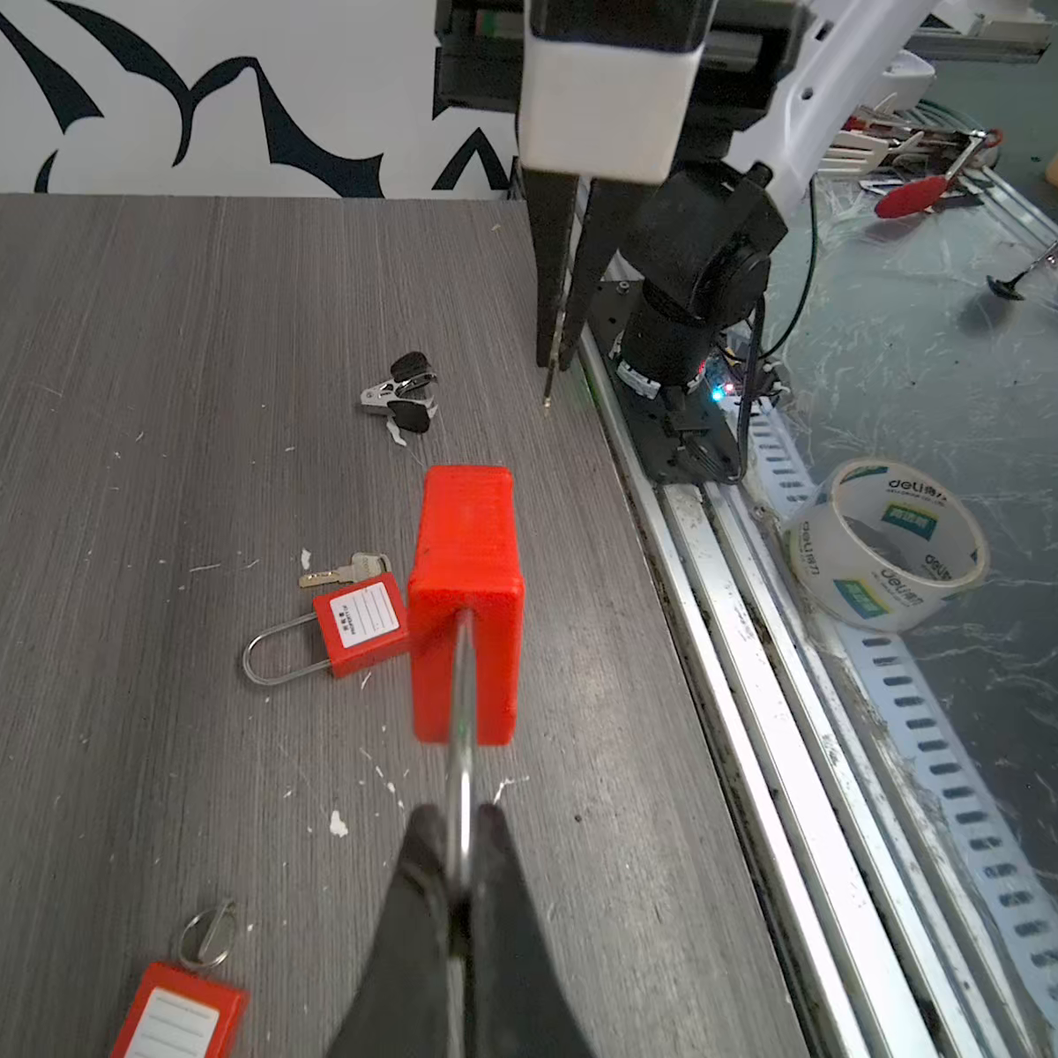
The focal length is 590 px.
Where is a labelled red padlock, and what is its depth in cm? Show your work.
Pixel: (469, 575)
Edges: (408, 605), (524, 605)
Apparent span = 524 - 408 = 116 px
Actual span ≈ 2.0 cm
Distance from the camera = focal length × actual span / apparent span = 590 × 2.0 / 116 = 10.2 cm
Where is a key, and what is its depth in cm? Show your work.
Pixel: (369, 563)
Edges: (300, 585), (387, 558)
Apparent span = √((387 - 300)² + (585 - 558)²) = 91 px
Actual span ≈ 5.2 cm
Distance from the camera = focal length × actual span / apparent span = 590 × 5.2 / 91 = 33.7 cm
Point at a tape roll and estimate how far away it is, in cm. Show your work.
Pixel: (868, 512)
Edges: (831, 613), (942, 487)
Apparent span = √((942 - 831)² + (613 - 487)²) = 168 px
Actual span ≈ 10.0 cm
Distance from the camera = focal length × actual span / apparent span = 590 × 10.0 / 168 = 35.1 cm
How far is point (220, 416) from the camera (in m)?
0.408
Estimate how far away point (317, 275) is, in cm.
50.4
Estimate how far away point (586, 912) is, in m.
0.266
